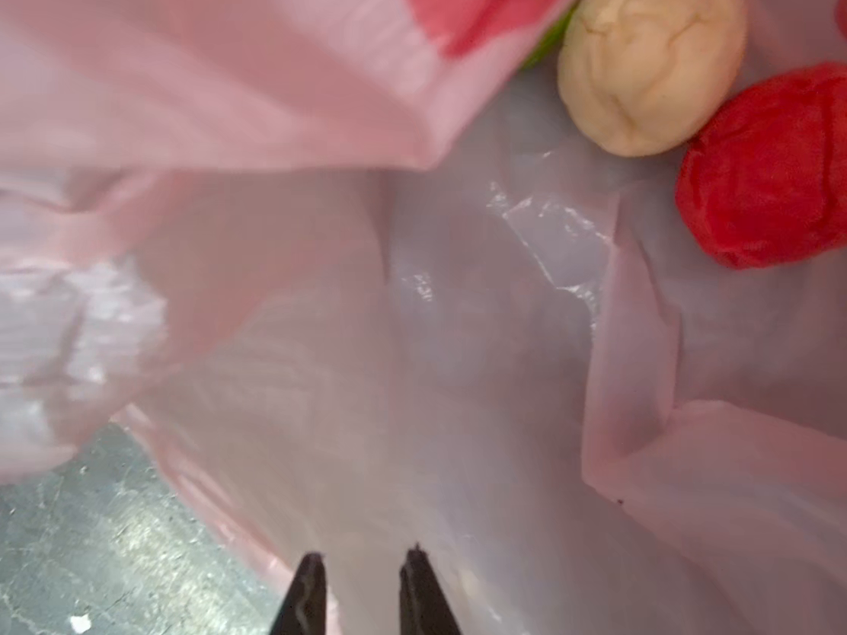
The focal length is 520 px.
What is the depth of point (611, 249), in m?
0.224
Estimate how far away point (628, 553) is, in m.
0.198
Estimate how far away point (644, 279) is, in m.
0.220
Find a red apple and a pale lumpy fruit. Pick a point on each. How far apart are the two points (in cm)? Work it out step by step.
Red apple: pixel (804, 167), depth ≈ 18.0 cm
Pale lumpy fruit: pixel (654, 31), depth ≈ 19.3 cm
Gap across the image ≈ 6.8 cm
Depth gap = 19.3 - 18.0 = 1.3 cm
Total distance = √(gap across the image² + depth gap²) = √(6.8² + 1.3²) = 6.9 cm
